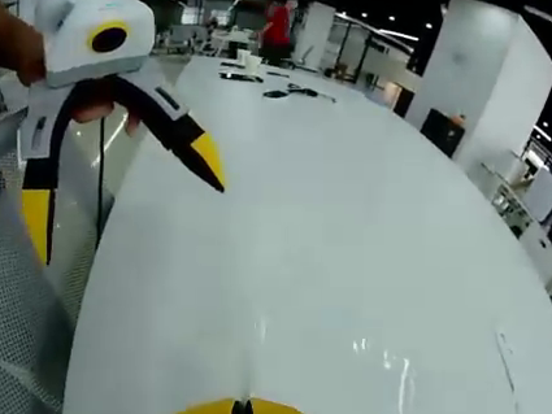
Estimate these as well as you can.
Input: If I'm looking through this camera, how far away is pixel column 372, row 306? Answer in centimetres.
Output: 29.3 cm
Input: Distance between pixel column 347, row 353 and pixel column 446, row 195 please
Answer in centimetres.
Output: 66.5 cm
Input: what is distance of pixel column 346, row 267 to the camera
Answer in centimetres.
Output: 32.9 cm
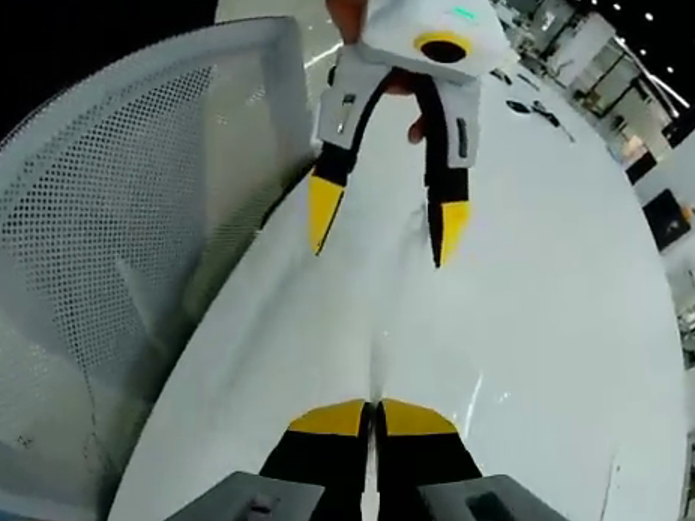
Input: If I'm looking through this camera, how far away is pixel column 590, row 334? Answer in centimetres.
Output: 39.7 cm
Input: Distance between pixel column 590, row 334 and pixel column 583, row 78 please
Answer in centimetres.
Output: 640.4 cm
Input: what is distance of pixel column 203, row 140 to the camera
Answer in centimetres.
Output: 22.7 cm
